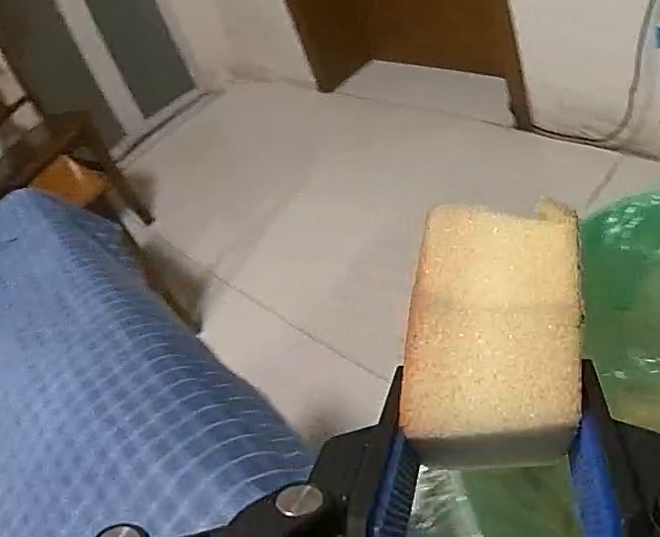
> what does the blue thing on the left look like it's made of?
It looks like woven fabric.
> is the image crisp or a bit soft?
It's a bit soft, with fine detail smeared in places.
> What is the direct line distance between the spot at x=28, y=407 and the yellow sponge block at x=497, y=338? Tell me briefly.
About 30.6 centimetres, straight-line.
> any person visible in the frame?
No, there's nobody in view.
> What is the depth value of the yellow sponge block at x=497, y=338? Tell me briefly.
It's 10.8 centimetres away.
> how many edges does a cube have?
A cube has 12 edges.
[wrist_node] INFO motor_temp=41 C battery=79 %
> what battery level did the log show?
The log shows the battery at 79 %.
